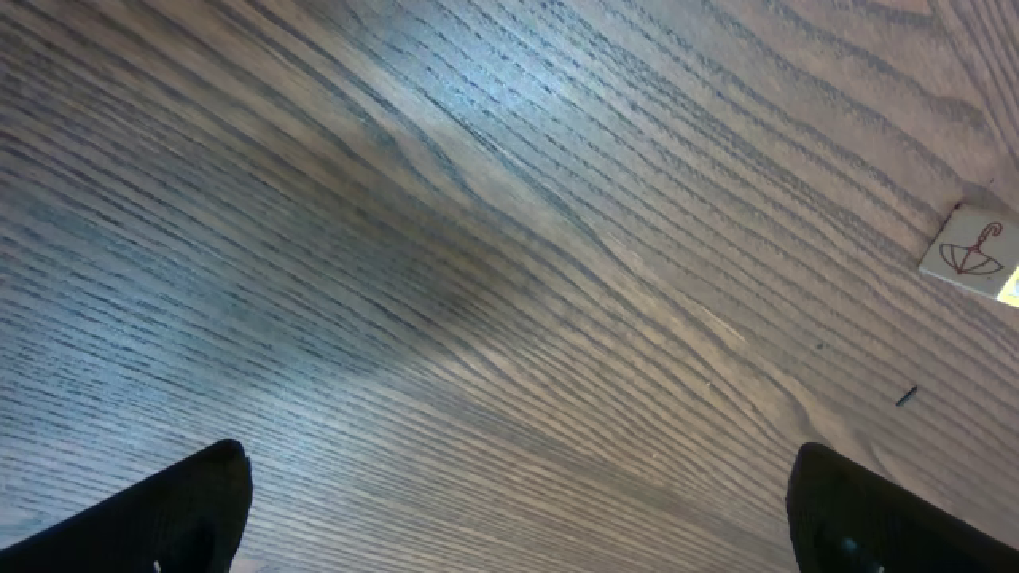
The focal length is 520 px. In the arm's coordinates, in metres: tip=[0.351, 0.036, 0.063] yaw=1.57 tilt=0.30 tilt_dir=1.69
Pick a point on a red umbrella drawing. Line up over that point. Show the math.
Red umbrella drawing: pixel (968, 252)
Going straight down, the gripper lands at: (439, 302)
Offset right in the picture ≈ 0.205 m
Offset up in the picture ≈ 0.001 m
Picture right, in the arm's axes = (cos(yaw), sin(yaw)) = (cos(1.57), sin(1.57)) = (0.001, 1.000)
Picture up, in the arm's axes = (-sin(yaw), cos(yaw)) = (-1.000, 0.001)
Move = offset right · picture right + offset up · picture up = 0.205 · (0.001, 1.000) + 0.001 · (-1.000, 0.001) = (-0.001, 0.205) m
Target = tip + move = (0.351, 0.036) + (-0.001, 0.205) = (0.350, 0.241) m
Length of the move = √((-0.001)² + 0.205²) = 0.205 m
Already lined up (within 0.02 m)? 0.205 ≥ 0.02, so no
